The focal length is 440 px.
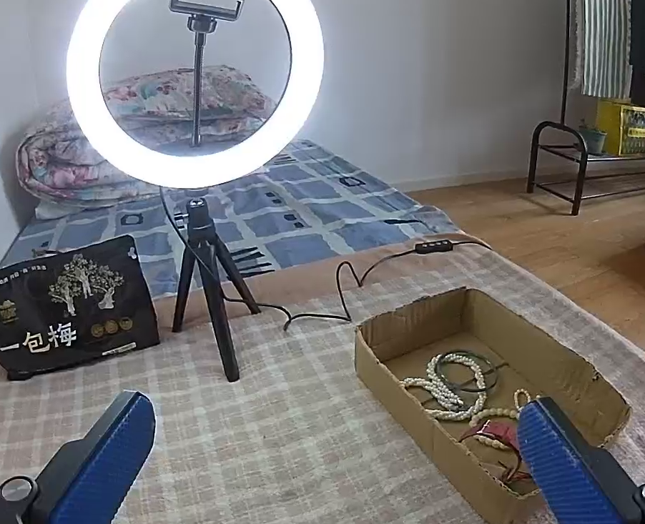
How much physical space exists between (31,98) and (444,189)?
1.832m

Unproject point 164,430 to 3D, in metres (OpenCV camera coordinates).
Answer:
(-0.165, 0.173, 0.413)

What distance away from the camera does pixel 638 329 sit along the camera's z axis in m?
1.022

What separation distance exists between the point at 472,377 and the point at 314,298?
0.852 feet

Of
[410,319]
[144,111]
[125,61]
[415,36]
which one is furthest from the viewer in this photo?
[415,36]

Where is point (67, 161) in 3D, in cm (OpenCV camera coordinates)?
(-67.4, -27.0, 101.0)

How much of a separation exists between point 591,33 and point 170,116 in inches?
71.97

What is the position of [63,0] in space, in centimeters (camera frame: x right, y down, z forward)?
(-92.4, -93.5, 116.7)

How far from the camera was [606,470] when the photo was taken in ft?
0.222

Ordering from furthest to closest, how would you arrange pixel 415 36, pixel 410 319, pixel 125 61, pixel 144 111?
pixel 415 36 → pixel 125 61 → pixel 144 111 → pixel 410 319

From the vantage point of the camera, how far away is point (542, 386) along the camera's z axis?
429 millimetres

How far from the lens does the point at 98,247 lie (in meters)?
0.481

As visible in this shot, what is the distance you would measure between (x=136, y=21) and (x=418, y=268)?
4.402 ft

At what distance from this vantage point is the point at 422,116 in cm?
190.8

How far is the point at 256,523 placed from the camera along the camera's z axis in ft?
1.042

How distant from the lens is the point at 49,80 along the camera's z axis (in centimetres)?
127.3

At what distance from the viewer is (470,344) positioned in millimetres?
511

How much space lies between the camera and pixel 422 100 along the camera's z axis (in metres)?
1.874

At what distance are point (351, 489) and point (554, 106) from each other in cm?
246.4

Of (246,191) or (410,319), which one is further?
(246,191)

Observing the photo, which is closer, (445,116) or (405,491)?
(405,491)

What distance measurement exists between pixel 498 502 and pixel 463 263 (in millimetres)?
472

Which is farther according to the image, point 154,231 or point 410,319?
point 154,231
